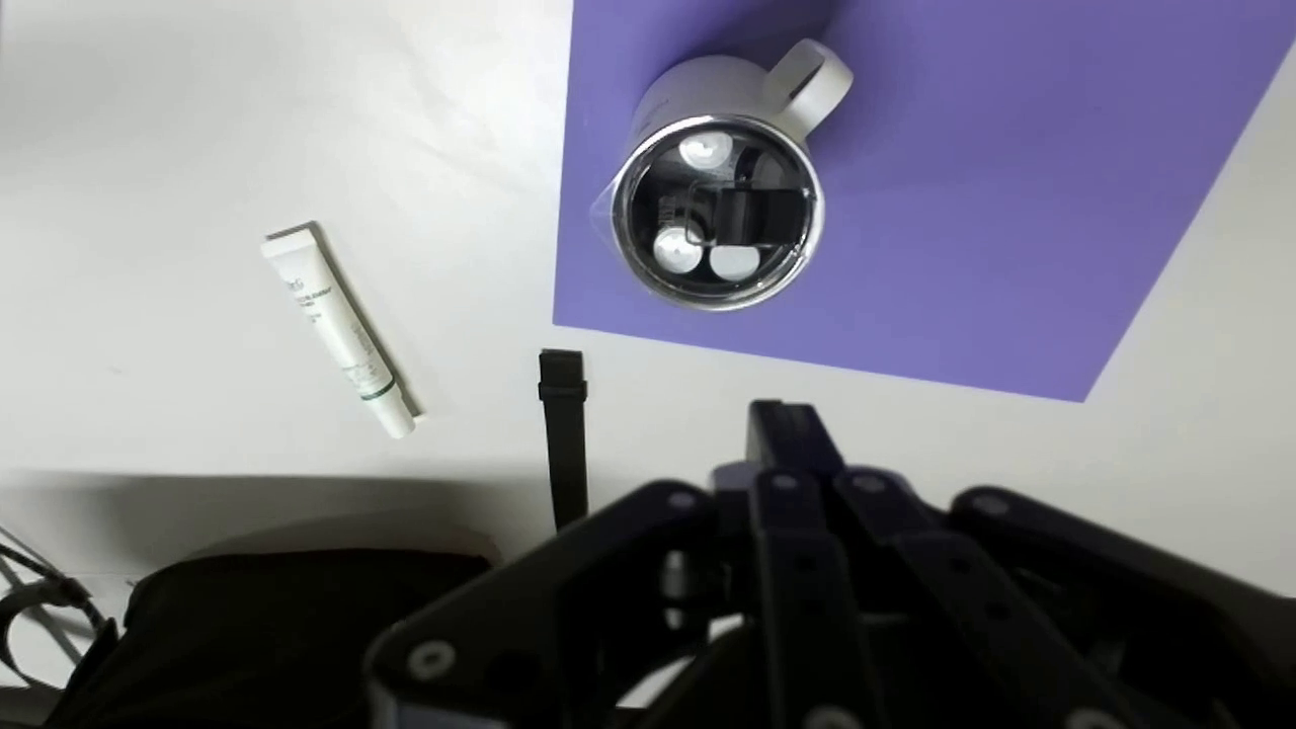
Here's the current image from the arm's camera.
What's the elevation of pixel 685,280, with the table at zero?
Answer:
90 millimetres
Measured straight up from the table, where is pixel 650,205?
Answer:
92 millimetres
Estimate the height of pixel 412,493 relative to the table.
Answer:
0 millimetres
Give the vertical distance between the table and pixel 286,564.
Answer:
17 millimetres
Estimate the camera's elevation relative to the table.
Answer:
378 millimetres
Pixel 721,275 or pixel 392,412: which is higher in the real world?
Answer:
Pixel 721,275
